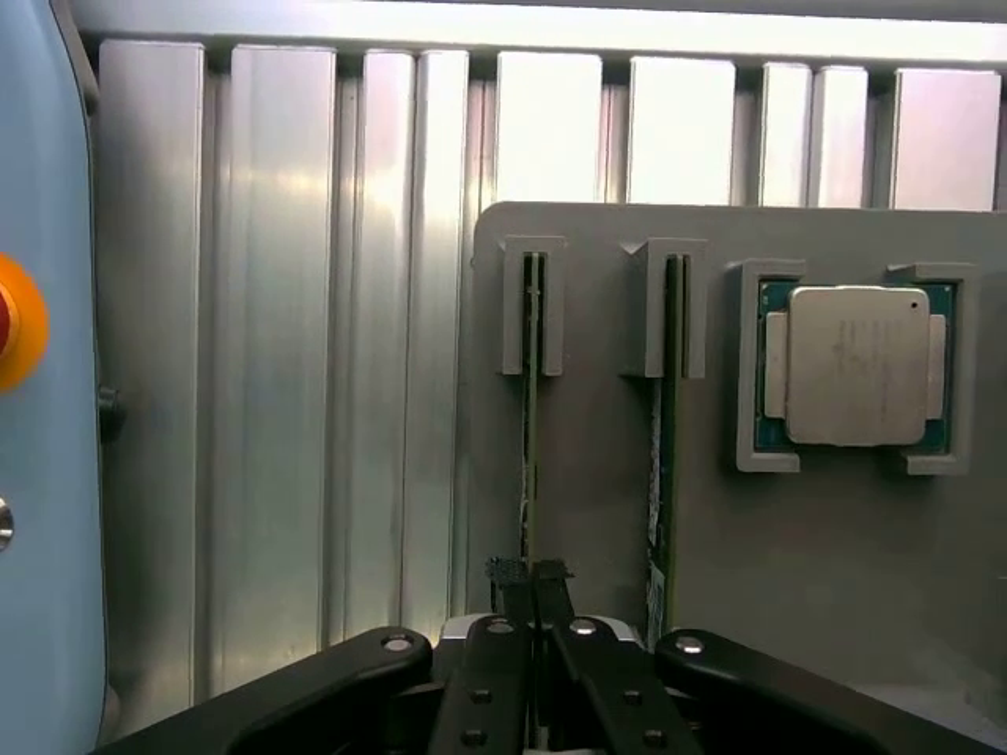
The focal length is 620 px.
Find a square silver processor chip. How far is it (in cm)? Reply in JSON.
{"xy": [858, 338], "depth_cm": 16.7}
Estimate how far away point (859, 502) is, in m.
0.182
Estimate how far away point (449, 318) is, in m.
0.187
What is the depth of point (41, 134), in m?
0.148
